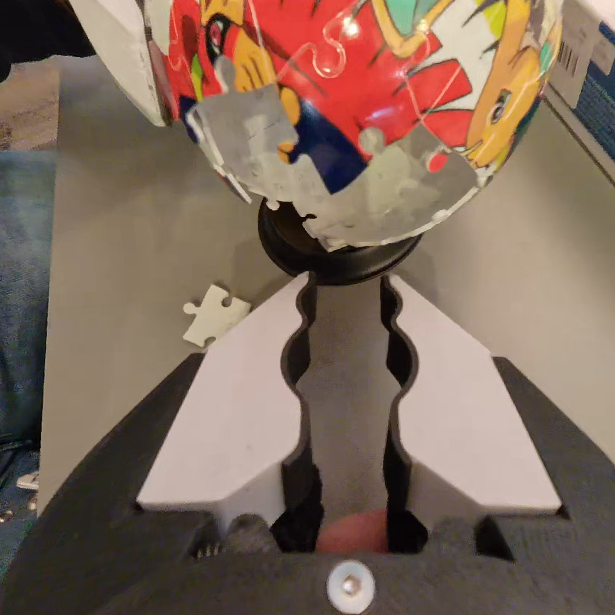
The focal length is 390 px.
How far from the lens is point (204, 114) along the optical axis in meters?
0.103

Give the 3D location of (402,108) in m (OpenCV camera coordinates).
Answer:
(0.021, -0.043, 0.084)

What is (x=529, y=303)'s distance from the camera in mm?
152

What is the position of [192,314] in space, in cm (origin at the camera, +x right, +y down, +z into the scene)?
(-5.2, 0.3, 19.0)

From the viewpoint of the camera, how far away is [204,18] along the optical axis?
8.9cm

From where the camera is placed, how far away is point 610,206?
16.0 cm

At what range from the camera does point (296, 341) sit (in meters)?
0.101

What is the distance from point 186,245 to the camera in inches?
8.26

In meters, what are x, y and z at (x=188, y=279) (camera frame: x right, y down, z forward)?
(-0.056, -0.014, 0.200)

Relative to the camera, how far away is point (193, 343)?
0.601 feet

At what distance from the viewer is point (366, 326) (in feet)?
0.543

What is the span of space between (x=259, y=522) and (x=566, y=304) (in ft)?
0.477

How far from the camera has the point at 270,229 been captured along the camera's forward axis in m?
0.192

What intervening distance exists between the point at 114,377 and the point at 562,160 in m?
0.230

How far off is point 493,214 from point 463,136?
0.096 m
